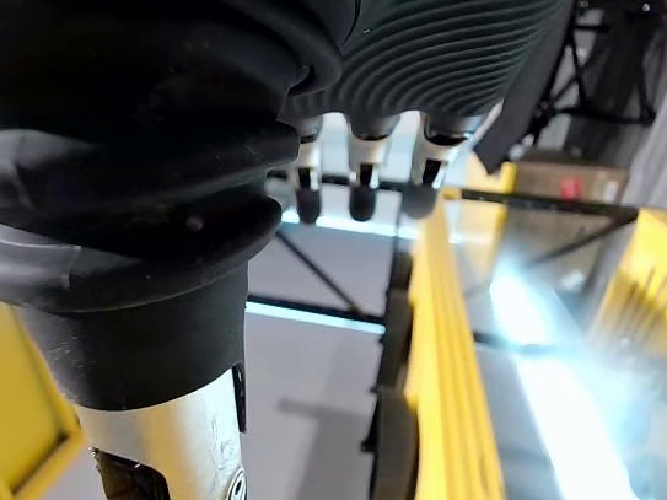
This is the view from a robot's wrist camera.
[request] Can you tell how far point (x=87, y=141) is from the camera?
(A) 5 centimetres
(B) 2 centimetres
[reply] A
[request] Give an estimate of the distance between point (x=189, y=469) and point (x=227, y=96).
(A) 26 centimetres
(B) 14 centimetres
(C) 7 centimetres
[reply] C
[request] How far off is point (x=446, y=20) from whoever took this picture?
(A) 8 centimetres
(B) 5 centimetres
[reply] A
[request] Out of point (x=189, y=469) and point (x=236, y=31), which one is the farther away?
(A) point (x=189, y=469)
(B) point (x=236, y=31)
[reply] A
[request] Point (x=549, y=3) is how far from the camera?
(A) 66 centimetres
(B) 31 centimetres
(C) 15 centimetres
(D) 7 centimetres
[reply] D
